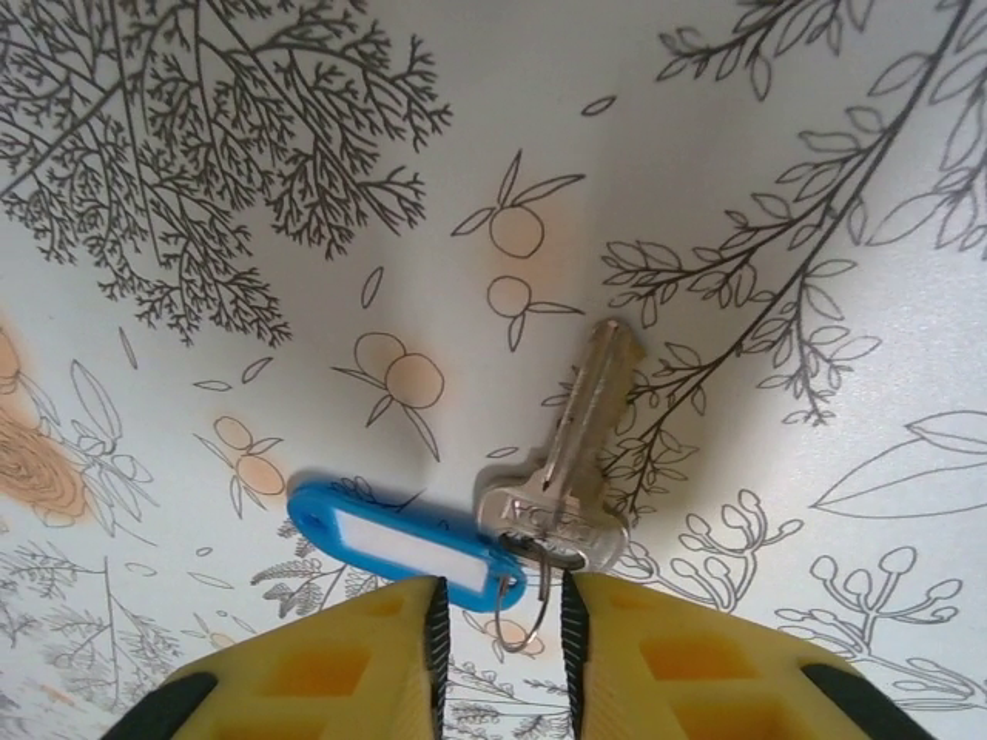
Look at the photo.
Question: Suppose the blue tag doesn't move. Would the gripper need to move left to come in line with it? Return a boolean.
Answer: True

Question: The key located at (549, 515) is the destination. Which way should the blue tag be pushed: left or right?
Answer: right

